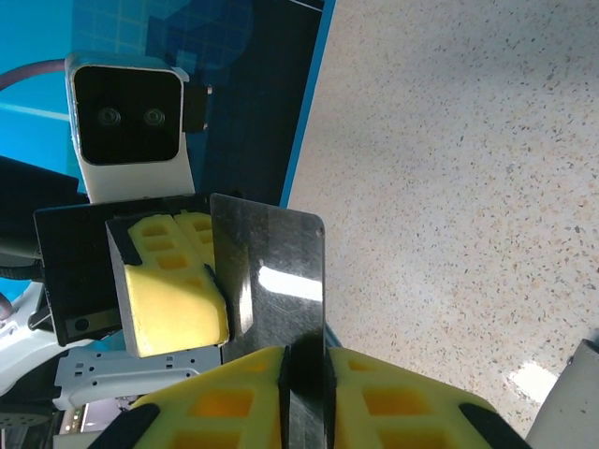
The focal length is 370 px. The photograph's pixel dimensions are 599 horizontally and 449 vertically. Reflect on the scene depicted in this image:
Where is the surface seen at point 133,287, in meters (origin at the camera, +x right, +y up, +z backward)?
(-0.056, -0.020, -0.121)

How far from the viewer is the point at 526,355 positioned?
10.56 inches

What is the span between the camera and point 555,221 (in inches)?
10.20

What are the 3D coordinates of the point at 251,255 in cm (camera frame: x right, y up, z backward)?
(-1.3, -0.7, -9.9)

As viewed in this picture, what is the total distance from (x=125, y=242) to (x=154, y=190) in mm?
53

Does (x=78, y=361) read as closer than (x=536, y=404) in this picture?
No

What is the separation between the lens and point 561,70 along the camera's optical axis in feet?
0.874

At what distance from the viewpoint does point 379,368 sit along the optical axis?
76 millimetres

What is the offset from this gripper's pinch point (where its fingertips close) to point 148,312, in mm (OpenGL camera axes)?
(-52, 6, -28)

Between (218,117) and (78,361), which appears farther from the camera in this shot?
(218,117)

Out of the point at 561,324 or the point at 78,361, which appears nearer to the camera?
the point at 561,324

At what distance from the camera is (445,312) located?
34.2cm

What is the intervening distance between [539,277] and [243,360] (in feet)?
0.865

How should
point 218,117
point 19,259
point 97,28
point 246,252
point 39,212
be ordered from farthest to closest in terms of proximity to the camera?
point 218,117 > point 97,28 > point 19,259 > point 39,212 > point 246,252

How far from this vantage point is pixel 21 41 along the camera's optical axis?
56.8 centimetres

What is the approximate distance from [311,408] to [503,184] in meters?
0.282

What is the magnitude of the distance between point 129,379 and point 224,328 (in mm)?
405

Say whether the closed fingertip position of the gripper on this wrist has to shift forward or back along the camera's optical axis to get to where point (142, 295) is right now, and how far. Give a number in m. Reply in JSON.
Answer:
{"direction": "forward", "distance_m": 0.028}

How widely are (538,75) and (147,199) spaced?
299 millimetres

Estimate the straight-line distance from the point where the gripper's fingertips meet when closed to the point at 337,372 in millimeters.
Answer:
21

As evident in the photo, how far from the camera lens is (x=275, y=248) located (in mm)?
88

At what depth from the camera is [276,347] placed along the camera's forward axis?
87mm

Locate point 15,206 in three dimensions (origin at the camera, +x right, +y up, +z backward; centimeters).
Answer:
(-15.9, 1.2, -20.2)

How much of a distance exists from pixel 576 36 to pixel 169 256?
0.312 m

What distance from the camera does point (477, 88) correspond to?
335 millimetres

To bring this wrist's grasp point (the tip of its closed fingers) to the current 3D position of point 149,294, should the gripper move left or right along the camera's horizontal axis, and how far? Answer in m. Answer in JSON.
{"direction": "left", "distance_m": 0.051}

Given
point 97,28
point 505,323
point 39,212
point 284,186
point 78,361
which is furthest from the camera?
point 284,186
